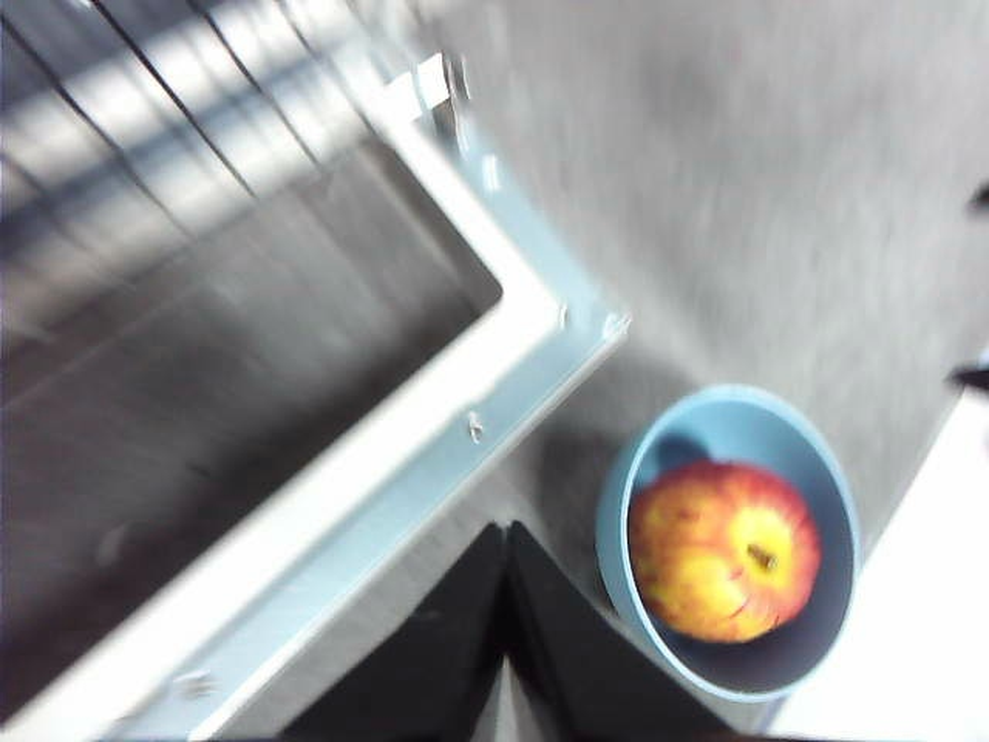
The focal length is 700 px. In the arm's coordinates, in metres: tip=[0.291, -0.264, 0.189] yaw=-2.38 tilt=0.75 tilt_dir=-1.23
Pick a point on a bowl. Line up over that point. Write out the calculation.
Bowl: at (618, 510)
Where the gripper would land: (375, 570)
Gap right in the image ≈ 0.091 m
Gap up in the image ≈ 0.023 m
Image right, in the arm's axes = (cos(yaw), sin(yaw)) = (cos(-2.38), sin(-2.38)) = (-0.724, -0.690)
Image up, in the arm's axes = (-sin(yaw), cos(yaw)) = (0.690, -0.724)
Move = gap right * image right + gap up * image up = 0.091 * (-0.724, -0.690) + 0.023 * (0.690, -0.724) = (-0.050, -0.079) m
Target = tip + move = (0.291, -0.264) + (-0.050, -0.079) = (0.241, -0.343) m
Length of the move = sqrt((-0.050)^2 + (-0.079)^2) = 0.093 m
Lined up to begin with (within 0.02 m)? 0.093 >= 0.02, so no
